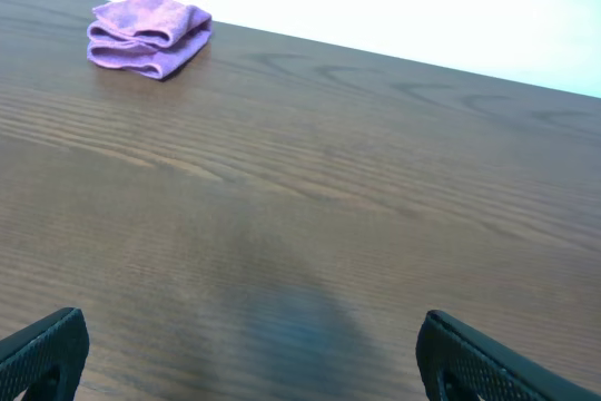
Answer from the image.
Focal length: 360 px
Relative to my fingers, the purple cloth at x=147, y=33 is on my left.
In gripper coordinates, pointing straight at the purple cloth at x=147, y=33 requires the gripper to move up.
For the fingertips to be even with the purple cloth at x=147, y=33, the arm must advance 37.5 cm.
